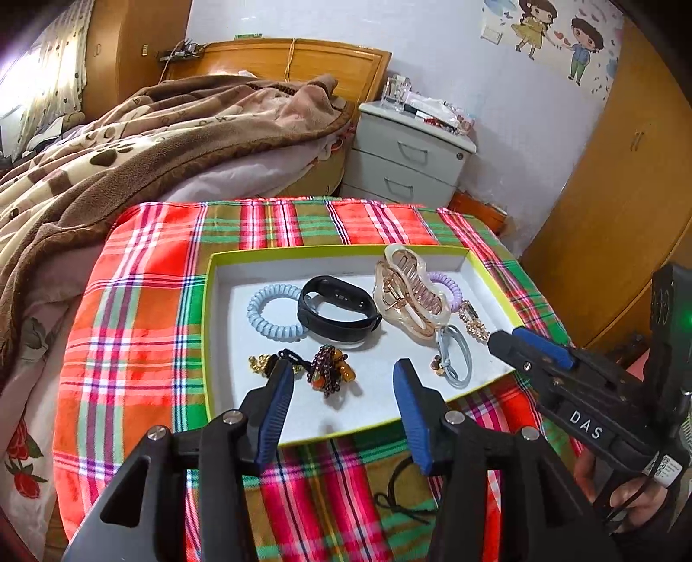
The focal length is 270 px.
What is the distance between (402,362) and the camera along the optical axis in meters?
0.116

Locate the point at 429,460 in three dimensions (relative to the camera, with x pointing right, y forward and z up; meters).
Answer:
(0.025, 0.064, -0.048)

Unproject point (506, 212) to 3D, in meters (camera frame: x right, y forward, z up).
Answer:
(0.867, 1.160, 0.447)

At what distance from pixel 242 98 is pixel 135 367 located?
3.367 feet

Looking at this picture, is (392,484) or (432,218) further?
(432,218)

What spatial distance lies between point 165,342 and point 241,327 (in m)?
0.064

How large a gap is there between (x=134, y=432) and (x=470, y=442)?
0.628ft

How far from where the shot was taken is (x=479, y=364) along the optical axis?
0.222 m

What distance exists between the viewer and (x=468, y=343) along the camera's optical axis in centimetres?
23.6

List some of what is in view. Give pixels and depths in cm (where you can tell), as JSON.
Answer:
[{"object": "brown blanket", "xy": [130, 143]}, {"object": "light blue coil tie", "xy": [273, 312]}, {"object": "dark bead bracelet", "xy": [331, 368]}, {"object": "black cord", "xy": [402, 489]}, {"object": "black wristband", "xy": [335, 309], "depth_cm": 22.7}, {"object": "wooden wardrobe", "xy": [614, 195]}]

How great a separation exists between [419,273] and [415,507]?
0.192 m

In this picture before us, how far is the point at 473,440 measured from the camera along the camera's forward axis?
64 millimetres

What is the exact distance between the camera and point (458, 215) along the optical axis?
1.371 feet

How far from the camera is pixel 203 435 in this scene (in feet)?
0.214

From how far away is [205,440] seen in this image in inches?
2.49

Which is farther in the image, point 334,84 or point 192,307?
point 334,84

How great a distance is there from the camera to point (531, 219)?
3.690 feet

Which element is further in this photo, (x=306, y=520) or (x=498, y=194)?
(x=498, y=194)
